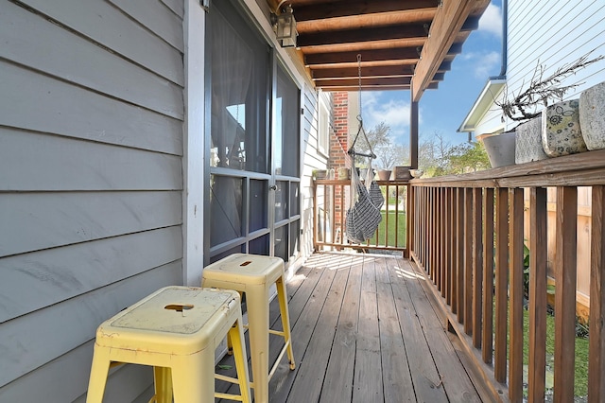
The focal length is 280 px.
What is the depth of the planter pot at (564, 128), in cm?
76.5
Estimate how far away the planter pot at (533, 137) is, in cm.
97.0
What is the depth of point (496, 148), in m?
1.201
